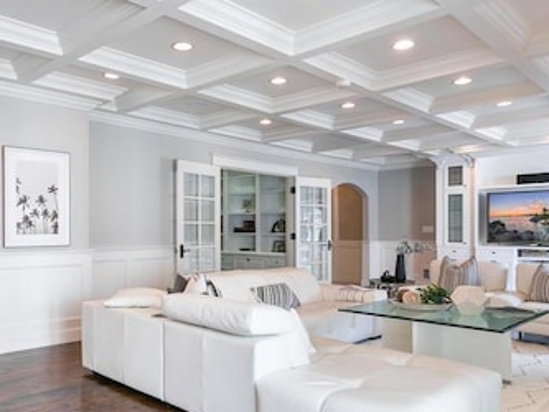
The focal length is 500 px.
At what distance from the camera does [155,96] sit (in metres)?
5.20

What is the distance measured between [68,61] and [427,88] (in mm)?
3653

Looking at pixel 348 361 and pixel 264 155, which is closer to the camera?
pixel 348 361

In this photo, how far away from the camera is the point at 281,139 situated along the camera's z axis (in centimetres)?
777

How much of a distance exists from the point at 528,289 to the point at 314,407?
447cm

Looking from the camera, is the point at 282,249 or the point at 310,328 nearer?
the point at 310,328

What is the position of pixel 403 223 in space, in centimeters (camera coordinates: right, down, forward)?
(262, 39, 1101)

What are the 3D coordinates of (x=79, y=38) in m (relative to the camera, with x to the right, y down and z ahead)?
(-1.47, -1.25, 3.69)

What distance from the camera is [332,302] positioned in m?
5.45

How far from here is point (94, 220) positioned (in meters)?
5.89

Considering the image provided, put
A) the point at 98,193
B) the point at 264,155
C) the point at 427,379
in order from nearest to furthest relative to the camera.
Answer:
the point at 427,379, the point at 98,193, the point at 264,155

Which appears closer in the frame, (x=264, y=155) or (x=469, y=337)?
(x=469, y=337)

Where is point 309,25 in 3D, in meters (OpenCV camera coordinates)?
(0.23, -1.33, 3.89)

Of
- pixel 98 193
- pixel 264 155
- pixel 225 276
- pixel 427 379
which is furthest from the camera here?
pixel 264 155

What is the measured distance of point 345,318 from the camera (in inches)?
200

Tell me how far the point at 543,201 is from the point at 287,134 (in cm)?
451

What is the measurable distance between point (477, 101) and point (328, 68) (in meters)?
2.21

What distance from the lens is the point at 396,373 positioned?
2.78 metres

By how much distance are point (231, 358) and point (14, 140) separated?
3407 mm

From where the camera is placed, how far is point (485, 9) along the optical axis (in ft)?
11.5

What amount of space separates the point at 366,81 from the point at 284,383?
3.26 meters

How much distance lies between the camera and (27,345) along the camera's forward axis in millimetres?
4762

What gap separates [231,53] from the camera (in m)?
4.42
